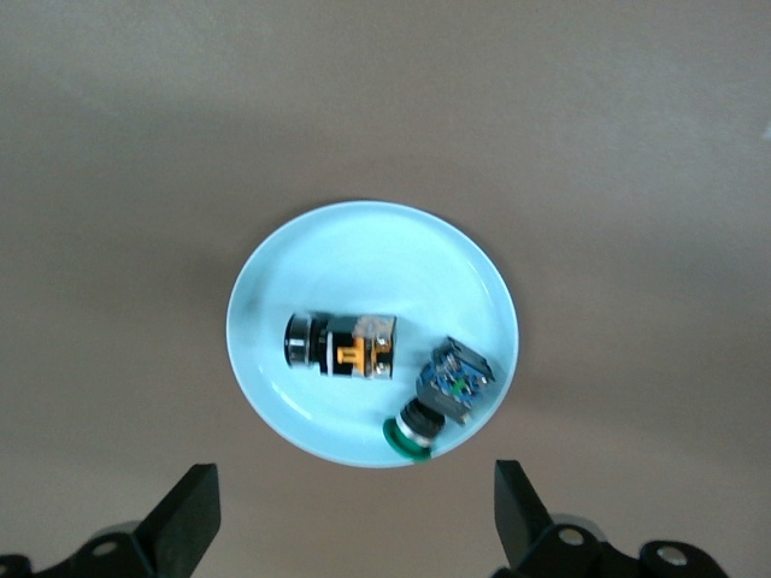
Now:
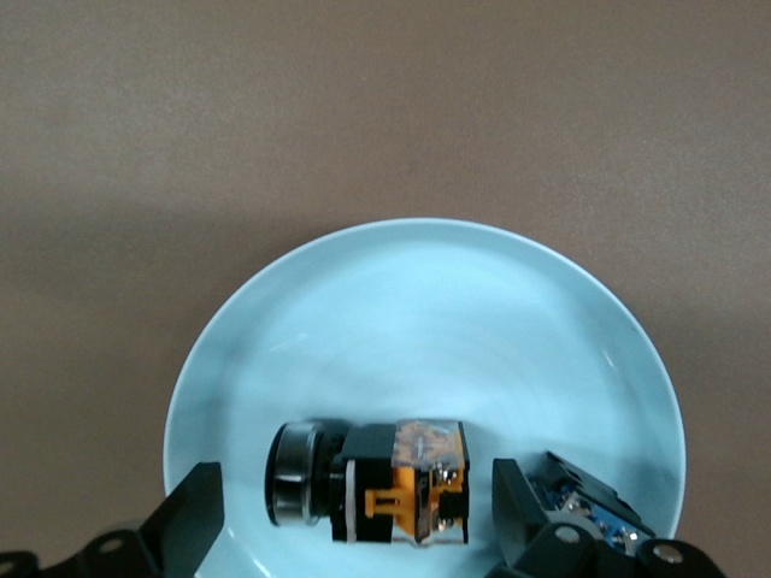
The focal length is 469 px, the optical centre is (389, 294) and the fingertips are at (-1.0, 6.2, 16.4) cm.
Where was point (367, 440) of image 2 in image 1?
[340, 323]
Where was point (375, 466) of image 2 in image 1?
[343, 336]
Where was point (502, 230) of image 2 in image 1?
[418, 210]
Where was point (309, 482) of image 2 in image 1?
[307, 345]
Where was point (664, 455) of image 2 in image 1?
[509, 342]
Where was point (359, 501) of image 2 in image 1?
[334, 354]
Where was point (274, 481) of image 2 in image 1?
[288, 344]
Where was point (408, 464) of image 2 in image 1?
[361, 336]
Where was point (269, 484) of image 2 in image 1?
[286, 346]
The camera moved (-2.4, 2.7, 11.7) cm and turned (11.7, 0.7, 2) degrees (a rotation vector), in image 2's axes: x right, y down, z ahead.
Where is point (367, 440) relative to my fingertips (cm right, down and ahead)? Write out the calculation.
Same point in image 1: (340, 323)
Lens distortion: small
Without the rotation = (340, 323) rotated by (-11.7, -0.7, -2) degrees = (335, 424)
Shift in x = 335 - 367 = -32 px
Pixels from centre = 335 - 389 = -54 px
Depth = (focal length * move right - pixels from centre * move ahead) / shift = (469 * (-2.4) - (-54) * 11.7) / (-32) = (-1125.6 - (-631.8)) / (-32) = -493.8 / (-32) = 15.4 cm
Right of the camera = (x - centre x) * depth / focal length = (367 - 389) * 15.4 / 469 = -0.7 cm
Down from the camera = (y - centre y) * depth / focal length = (440 - 294) * 15.4 / 469 = 4.8 cm
Offset = (right, down, depth) - fingertips = (-0.7, 4.8, 15.4) - (-1.0, 6.2, 16.4) = (0.3, -1.4, -1.0) cm
Is that point where the fingertips would close? maybe
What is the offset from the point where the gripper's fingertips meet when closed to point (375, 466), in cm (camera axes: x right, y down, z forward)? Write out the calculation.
Same point in image 1: (343, 336)
Lens distortion: small
Without the rotation = (343, 336) rotated by (-11.7, -0.7, -2) degrees = (338, 438)
Shift in x = 338 - 375 = -37 px
Pixels from centre = 338 - 389 = -51 px
Depth = (focal length * move right - pixels from centre * move ahead) / shift = (469 * (-2.4) - (-51) * 11.7) / (-37) = (-1125.6 - (-596.7)) / (-37) = -528.9 / (-37) = 14.3 cm
Right of the camera = (x - centre x) * depth / focal length = (375 - 389) * 14.3 / 469 = -0.4 cm
Down from the camera = (y - centre y) * depth / focal length = (466 - 294) * 14.3 / 469 = 5.2 cm
Offset = (right, down, depth) - fingertips = (-0.4, 5.2, 14.3) - (-1.0, 6.2, 16.4) = (0.6, -1.0, -2.1) cm
Is that point where the fingertips would close? maybe
